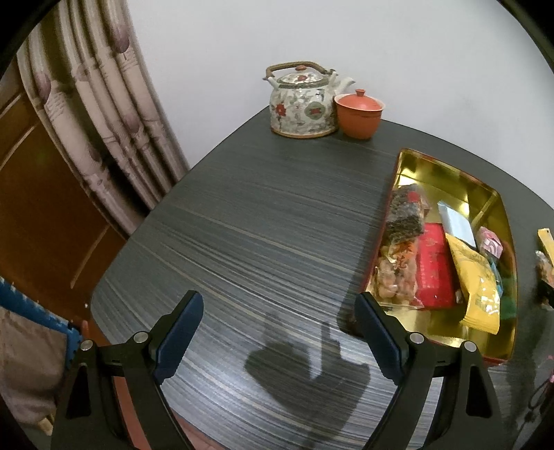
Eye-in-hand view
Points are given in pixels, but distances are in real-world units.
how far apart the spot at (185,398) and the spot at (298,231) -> roughly 208 mm
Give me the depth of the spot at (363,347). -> The camera is 153 mm from the spot at (363,347).
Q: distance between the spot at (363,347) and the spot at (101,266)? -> 1035 mm or so.
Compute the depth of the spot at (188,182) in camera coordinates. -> The spot at (188,182) sits about 314 mm away.
